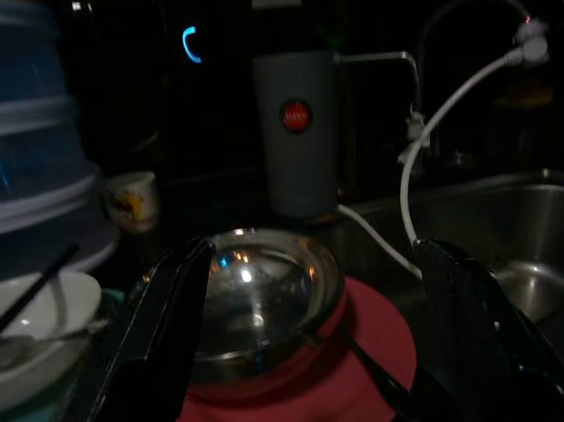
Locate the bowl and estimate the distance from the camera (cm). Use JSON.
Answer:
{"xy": [259, 301], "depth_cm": 31.4}

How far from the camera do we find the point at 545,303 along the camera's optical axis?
662 millimetres

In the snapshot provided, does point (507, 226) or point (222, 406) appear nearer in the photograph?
point (222, 406)

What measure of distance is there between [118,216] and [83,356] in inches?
11.49

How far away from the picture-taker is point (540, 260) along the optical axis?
702 mm

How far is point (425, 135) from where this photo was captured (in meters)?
0.548

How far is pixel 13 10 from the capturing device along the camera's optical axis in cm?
38.4

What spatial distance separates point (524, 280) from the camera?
705 mm

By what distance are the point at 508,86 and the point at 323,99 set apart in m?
0.450

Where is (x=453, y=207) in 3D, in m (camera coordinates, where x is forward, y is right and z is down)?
(0.659, 0.308, -0.006)

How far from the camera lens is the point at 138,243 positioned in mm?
551

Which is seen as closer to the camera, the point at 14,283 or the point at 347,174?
the point at 14,283

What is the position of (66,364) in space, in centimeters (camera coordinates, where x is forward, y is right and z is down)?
(29.1, -16.9, 12.0)

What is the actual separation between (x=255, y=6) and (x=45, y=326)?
0.524 meters

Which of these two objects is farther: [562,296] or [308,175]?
[562,296]

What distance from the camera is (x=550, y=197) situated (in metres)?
0.675

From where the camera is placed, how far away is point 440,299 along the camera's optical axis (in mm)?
92

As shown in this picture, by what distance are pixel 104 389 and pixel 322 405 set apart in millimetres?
229
